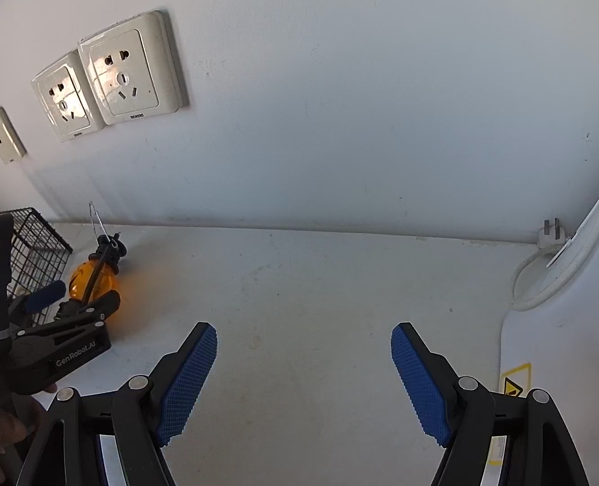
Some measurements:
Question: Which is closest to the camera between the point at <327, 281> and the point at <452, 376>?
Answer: the point at <452, 376>

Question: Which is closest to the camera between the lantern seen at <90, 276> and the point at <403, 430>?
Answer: the point at <403, 430>

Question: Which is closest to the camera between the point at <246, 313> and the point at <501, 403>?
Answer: the point at <501, 403>

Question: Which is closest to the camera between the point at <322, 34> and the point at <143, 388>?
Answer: the point at <143, 388>

